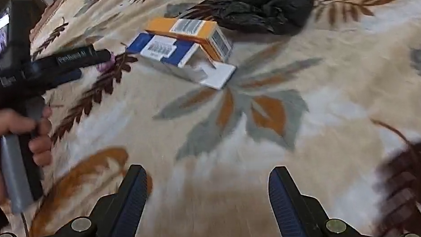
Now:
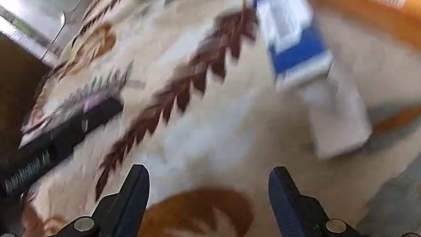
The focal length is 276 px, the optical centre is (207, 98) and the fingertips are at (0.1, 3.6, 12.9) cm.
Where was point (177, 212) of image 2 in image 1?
[86, 166]
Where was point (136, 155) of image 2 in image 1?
[60, 145]
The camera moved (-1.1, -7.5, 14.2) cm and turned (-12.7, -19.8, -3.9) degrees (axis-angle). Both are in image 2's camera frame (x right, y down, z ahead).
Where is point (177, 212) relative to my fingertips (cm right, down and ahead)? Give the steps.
Match in image 1: (86, 166)
Lens distortion: noticeable, but triangulation still works here
Without the rotation = (86, 166) rotated by (12.7, 19.8, 3.9) degrees = (188, 96)
Parallax in y = 96 - 212 = -116 px
Pixels from centre = 96 - 98 = -2 px
Depth = (focal length * move down - pixels from centre * move ahead) / parallax = (276 * (-7.5) - (-2) * 14.2) / (-116) = (-2070 - (-28.4)) / (-116) = -2041.6 / (-116) = 17.6 cm
Right of the camera ≈ -2.0 cm
Down from the camera ≈ 7.7 cm
From the fingertips = (right, down, depth) - fingertips = (-2.0, 7.7, 17.6) - (0.1, 3.6, 12.9) = (-2.1, 4.1, 4.7) cm
Is that point where the fingertips would close? no
